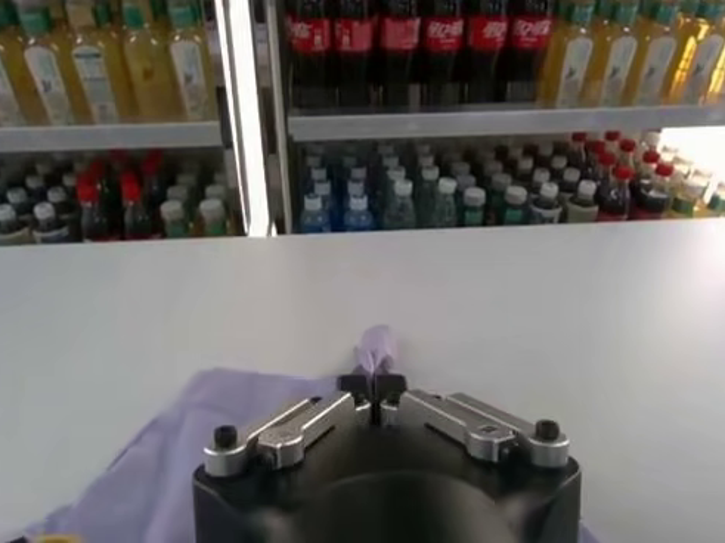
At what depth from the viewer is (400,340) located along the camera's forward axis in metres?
0.241

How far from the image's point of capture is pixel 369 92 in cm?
80.5

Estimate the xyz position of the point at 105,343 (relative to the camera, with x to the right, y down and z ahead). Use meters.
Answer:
(-0.126, 0.035, 0.235)

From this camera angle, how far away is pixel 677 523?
0.166m

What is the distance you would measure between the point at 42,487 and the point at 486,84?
81.5cm

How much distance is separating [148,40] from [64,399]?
2.270 feet

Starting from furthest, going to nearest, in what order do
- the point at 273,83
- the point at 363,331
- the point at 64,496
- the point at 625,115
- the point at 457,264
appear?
the point at 625,115 → the point at 273,83 → the point at 457,264 → the point at 363,331 → the point at 64,496

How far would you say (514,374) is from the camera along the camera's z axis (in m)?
0.223

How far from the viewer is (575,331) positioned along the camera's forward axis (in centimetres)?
24.8

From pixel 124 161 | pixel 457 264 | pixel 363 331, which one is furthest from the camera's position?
pixel 124 161

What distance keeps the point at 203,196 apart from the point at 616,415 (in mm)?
874

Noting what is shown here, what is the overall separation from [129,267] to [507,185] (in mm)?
792

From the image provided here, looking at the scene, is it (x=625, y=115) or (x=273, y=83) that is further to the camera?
(x=625, y=115)

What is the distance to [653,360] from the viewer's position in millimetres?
231

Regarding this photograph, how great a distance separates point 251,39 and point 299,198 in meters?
0.355

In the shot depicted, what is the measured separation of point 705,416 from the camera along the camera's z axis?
0.668 feet

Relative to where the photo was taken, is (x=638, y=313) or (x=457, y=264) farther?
(x=457, y=264)

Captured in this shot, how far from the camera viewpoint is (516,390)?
214 millimetres

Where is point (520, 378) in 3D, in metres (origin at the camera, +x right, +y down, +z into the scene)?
(0.072, 0.049, 0.220)

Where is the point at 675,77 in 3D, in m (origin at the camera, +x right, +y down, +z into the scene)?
(0.539, -0.334, 0.832)

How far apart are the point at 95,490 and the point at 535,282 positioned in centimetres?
23.9

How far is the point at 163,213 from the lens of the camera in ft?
2.813

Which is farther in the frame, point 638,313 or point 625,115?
point 625,115
